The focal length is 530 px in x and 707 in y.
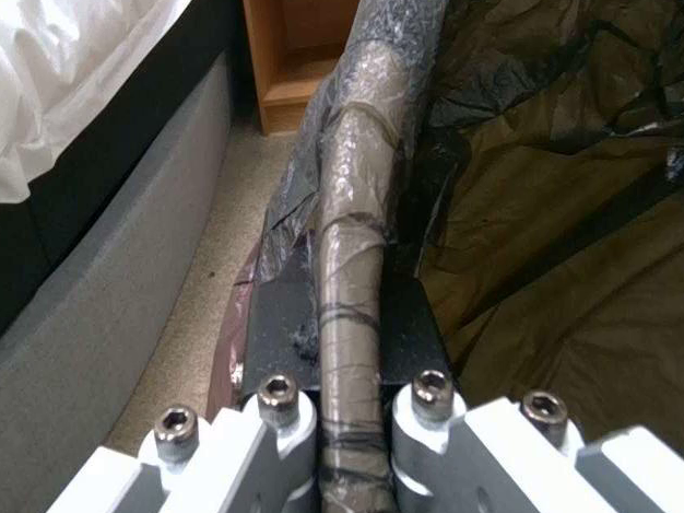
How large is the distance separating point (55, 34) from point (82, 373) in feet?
1.00

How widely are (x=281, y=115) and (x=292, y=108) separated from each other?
0.091 feet

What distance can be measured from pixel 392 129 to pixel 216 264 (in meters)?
0.83

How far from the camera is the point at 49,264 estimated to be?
57.4cm

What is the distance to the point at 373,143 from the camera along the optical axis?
119 millimetres

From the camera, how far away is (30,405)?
537 millimetres

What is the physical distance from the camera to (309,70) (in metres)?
1.32

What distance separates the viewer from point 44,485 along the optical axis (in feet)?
1.86

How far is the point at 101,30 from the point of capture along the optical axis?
0.58m

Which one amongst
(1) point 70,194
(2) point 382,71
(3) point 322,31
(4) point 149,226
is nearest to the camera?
(2) point 382,71

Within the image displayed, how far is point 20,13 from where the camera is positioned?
0.43 metres

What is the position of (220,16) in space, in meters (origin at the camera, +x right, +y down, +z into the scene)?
(-0.255, -0.376, 1.074)

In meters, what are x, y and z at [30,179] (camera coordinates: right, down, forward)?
(-0.299, -0.055, 0.476)

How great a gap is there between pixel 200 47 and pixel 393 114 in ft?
3.09

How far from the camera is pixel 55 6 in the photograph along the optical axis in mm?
485

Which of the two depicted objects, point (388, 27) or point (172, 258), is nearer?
point (388, 27)

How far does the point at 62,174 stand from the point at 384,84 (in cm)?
56.8

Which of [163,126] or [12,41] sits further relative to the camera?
[163,126]

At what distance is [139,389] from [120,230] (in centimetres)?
17.8

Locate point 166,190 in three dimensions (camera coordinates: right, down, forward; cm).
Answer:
(-27.7, -7.7, 81.1)

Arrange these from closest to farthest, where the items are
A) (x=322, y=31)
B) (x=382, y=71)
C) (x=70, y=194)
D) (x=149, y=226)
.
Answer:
(x=382, y=71) → (x=70, y=194) → (x=149, y=226) → (x=322, y=31)

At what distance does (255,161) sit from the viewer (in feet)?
3.74
